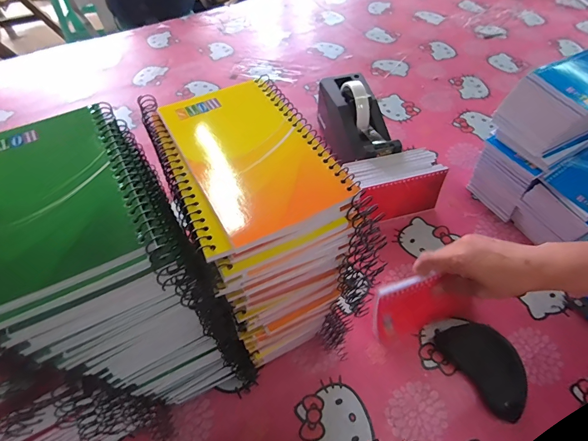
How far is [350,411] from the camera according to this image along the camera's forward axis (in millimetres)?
387

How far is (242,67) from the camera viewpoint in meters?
0.791

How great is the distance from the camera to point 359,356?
16.55 inches

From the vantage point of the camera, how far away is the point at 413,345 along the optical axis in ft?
1.396

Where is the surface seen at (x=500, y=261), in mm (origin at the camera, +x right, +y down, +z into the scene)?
(209, 42, 356)

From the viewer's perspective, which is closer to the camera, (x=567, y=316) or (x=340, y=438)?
(x=340, y=438)

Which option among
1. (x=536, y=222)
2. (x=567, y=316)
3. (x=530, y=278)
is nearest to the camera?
(x=530, y=278)

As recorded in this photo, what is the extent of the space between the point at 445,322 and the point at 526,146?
0.824ft

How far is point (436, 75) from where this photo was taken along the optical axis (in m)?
0.761

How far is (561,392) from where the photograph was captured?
39.7 cm

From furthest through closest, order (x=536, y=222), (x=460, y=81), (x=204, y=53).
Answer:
1. (x=204, y=53)
2. (x=460, y=81)
3. (x=536, y=222)

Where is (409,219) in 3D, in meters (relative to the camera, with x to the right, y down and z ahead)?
(0.178, -0.002, 0.539)

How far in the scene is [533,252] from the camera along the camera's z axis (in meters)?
0.358

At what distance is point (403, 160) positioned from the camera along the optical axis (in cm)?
49.6

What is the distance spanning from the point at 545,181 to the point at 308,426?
1.384 ft

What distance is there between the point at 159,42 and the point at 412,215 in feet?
2.442

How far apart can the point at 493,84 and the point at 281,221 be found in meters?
0.747

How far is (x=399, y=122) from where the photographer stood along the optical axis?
0.674 m

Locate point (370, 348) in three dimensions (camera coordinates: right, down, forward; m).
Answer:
(0.093, 0.155, 0.425)

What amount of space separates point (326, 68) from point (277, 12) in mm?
309

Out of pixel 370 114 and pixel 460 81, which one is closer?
pixel 370 114

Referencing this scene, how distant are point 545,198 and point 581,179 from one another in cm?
4.7

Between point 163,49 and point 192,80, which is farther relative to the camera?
point 163,49
